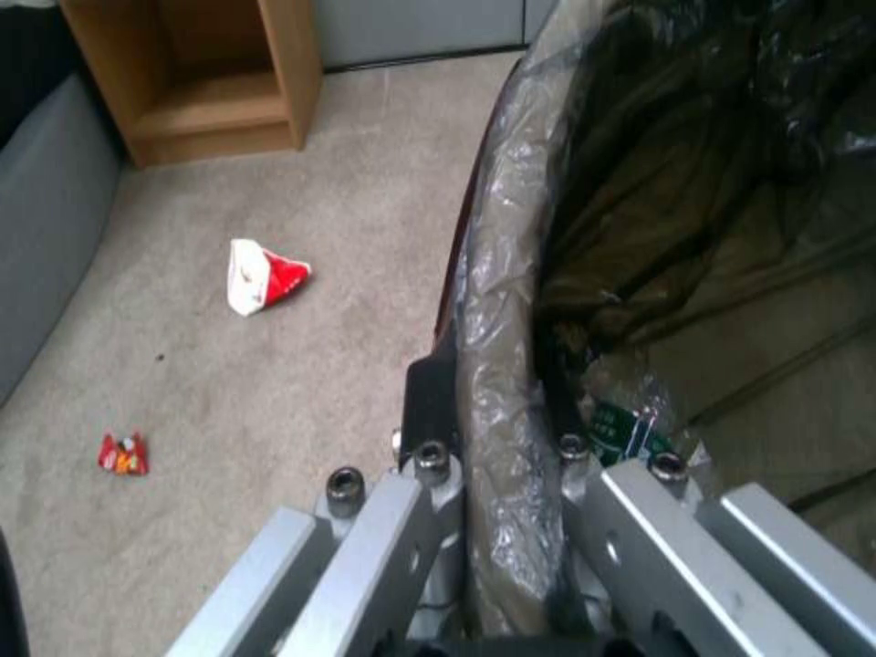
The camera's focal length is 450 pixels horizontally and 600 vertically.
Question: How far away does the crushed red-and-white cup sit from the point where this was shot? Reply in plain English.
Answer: 80.1 centimetres or so.

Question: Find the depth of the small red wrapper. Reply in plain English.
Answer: It's 65.7 centimetres away.

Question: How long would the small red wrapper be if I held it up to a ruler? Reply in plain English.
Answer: Maybe 7.2 centimetres.

